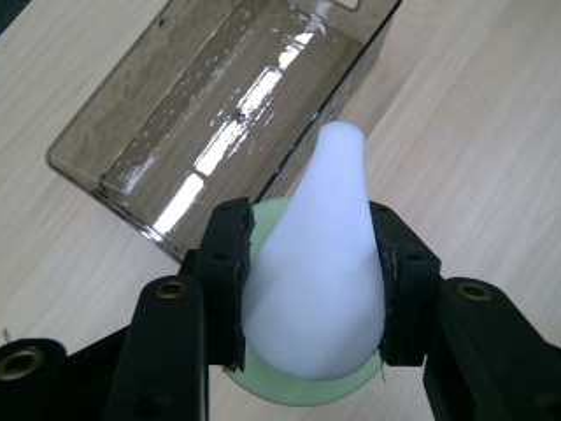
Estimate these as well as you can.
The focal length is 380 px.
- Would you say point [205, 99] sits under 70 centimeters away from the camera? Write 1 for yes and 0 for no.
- 1
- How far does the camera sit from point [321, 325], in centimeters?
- That's 8.2 centimeters.
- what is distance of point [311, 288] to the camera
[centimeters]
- Depth: 8.4 centimeters.
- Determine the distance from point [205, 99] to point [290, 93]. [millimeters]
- Looks like 81 millimeters.
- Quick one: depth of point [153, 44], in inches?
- Approximately 12.1 inches.
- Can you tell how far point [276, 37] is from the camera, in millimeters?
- Looks like 371 millimeters.
